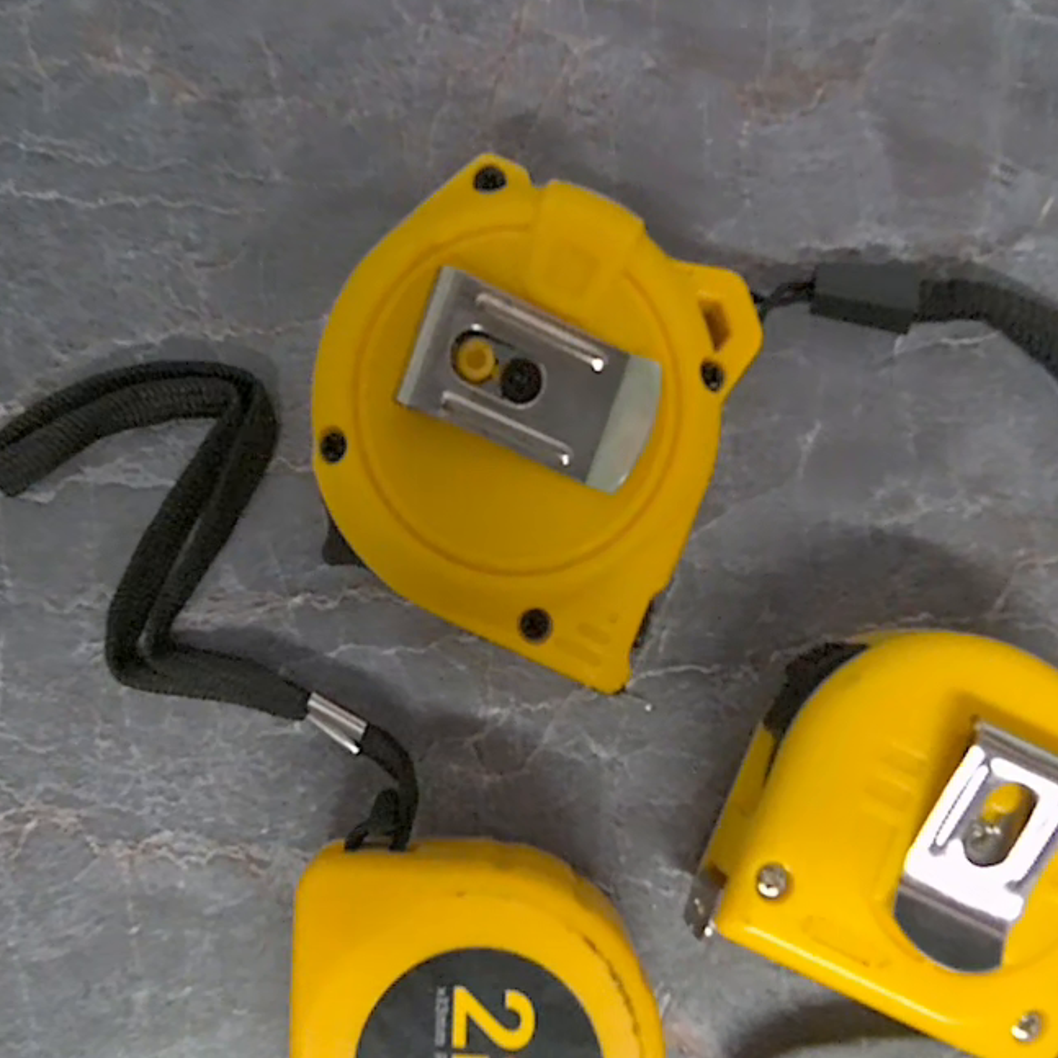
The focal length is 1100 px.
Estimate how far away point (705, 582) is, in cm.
18.1
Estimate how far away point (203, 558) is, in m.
0.177
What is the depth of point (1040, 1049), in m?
0.163
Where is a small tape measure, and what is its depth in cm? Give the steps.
Pixel: (929, 831)
Endpoints: (864, 1003), (1023, 651)
Apparent span = sqrt((1023 - 864)^2 + (1003 - 651)^2) = 386 px
Real span ≈ 5.3 cm
Distance from the camera = focal length * real span / apparent span = 1100 * 5.3 / 386 = 15.1 cm
